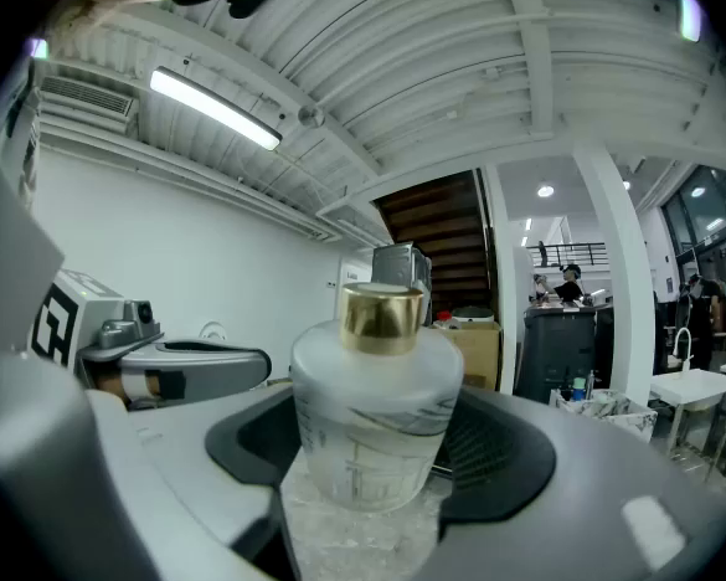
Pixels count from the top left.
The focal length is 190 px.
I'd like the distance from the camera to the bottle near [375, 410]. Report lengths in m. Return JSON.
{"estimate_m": 0.05}
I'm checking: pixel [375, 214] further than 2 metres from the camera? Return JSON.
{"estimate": true}
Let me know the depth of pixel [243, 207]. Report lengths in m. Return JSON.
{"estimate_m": 2.14}
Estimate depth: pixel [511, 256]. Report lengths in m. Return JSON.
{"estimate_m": 1.17}
